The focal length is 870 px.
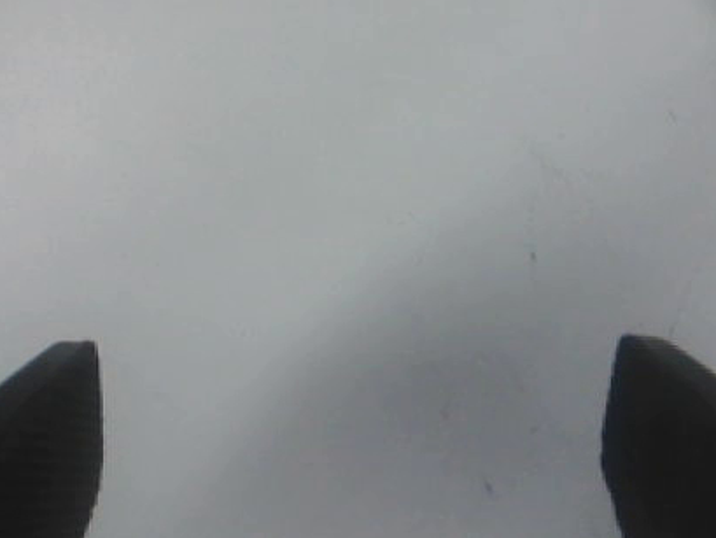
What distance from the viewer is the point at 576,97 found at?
12.40 inches

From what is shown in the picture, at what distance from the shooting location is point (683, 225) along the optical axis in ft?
1.061

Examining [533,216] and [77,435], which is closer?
[77,435]

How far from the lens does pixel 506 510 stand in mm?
321

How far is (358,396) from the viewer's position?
1.021 feet

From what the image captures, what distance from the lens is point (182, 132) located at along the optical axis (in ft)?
0.976

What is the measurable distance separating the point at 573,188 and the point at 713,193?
0.053 metres

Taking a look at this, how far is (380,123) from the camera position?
30.6 centimetres

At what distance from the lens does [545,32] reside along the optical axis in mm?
312

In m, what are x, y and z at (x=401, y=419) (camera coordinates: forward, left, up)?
(0.314, -0.015, -0.052)

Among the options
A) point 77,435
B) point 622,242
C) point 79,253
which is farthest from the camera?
point 622,242

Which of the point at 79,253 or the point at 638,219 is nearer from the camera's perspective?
the point at 79,253

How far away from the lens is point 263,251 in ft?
0.996

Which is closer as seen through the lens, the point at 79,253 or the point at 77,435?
the point at 77,435

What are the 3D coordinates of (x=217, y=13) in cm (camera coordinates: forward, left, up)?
(29.6, 4.9, 8.8)

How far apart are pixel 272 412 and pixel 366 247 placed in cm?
6.5

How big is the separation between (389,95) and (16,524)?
0.233 meters

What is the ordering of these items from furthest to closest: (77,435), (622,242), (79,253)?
(622,242) > (79,253) > (77,435)

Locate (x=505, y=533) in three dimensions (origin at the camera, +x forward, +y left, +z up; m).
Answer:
(0.321, -0.052, -0.092)

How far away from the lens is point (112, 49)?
0.293 m

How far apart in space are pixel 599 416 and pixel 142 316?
16.5 centimetres

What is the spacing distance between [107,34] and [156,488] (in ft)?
0.507

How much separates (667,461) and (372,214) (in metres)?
0.208
